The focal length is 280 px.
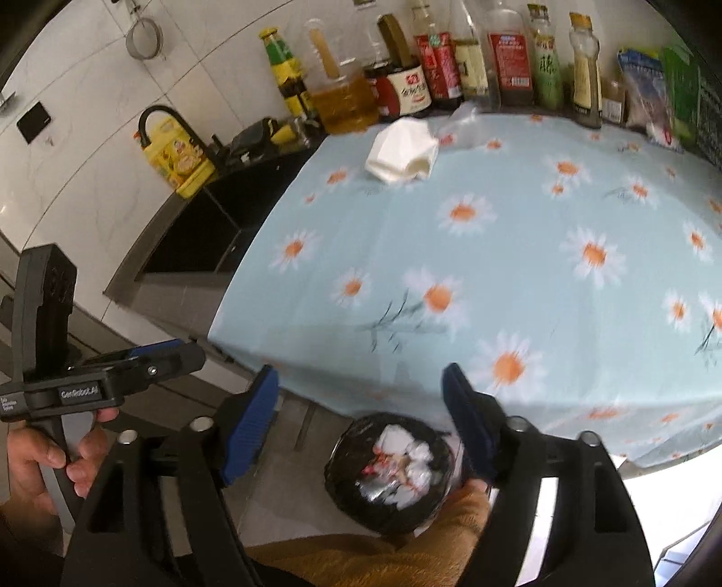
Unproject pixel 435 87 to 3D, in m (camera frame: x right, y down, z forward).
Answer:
(0.130, -0.358, 0.353)

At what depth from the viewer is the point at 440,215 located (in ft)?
0.823

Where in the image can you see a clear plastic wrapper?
(465, 120)

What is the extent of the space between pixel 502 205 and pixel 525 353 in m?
0.149

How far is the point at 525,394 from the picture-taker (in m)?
0.144

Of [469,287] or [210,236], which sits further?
[210,236]

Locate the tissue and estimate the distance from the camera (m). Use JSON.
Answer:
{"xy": [402, 151], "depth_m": 0.282}

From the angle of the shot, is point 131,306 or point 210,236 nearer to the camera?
point 131,306

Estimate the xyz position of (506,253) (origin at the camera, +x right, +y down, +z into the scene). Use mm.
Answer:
(122, -38, 203)

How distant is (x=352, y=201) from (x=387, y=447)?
473mm

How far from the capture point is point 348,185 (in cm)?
33.5

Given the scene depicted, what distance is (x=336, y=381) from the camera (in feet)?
0.713

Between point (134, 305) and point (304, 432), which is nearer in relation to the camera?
point (134, 305)

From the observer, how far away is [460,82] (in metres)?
0.330

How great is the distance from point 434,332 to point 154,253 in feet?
2.146

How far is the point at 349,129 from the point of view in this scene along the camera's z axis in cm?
43.7

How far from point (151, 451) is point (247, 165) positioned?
0.636 metres

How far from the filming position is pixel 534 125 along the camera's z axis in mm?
288

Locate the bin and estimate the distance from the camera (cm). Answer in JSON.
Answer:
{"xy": [388, 470], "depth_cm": 50.2}

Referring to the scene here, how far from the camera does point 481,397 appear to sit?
8.9 cm
